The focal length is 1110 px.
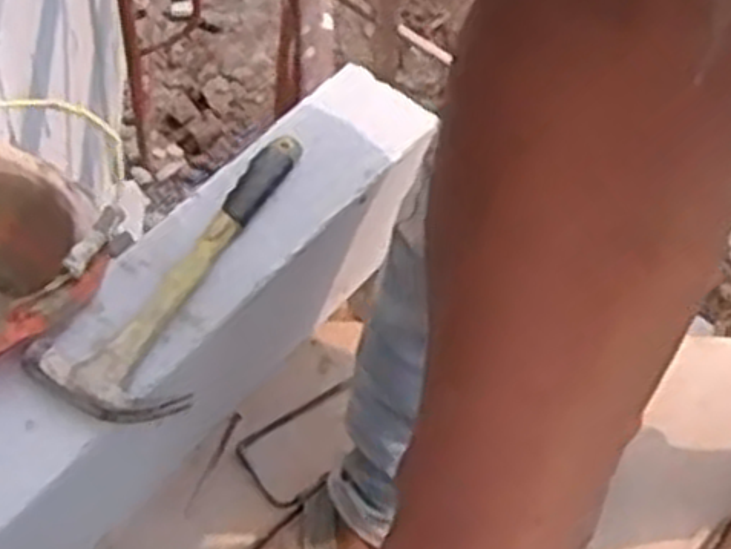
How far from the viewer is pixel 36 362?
2.422 feet

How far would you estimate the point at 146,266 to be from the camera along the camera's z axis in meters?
0.819

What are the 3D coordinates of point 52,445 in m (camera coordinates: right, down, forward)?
(-0.210, 0.115, 0.723)

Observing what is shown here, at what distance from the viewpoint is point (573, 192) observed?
33.9 centimetres

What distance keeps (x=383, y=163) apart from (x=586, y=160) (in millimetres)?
574

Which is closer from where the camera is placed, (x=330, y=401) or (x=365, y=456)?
(x=365, y=456)

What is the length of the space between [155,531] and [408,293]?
355 millimetres

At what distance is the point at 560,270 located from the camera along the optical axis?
13.31 inches

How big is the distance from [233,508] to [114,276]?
0.823 feet

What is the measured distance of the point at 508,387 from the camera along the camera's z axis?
0.334 meters

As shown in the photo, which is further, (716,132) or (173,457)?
(173,457)

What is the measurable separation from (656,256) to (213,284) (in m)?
0.513

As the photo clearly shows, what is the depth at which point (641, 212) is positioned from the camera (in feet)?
1.117

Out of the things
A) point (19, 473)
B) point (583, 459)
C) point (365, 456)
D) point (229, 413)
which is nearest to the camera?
point (583, 459)

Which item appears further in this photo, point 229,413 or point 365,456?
point 229,413

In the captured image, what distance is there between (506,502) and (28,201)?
669 millimetres

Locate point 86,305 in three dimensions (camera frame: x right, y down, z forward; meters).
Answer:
(-0.200, 0.022, 0.779)

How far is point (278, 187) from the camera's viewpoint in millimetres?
872

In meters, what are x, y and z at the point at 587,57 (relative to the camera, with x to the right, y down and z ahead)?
(0.064, -0.063, 0.336)

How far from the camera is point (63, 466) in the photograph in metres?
0.718

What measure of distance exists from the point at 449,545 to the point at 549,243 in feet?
0.310

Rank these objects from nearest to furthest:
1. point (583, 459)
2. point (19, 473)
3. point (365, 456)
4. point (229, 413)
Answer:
1. point (583, 459)
2. point (19, 473)
3. point (365, 456)
4. point (229, 413)

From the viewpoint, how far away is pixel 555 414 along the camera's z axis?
0.333 m
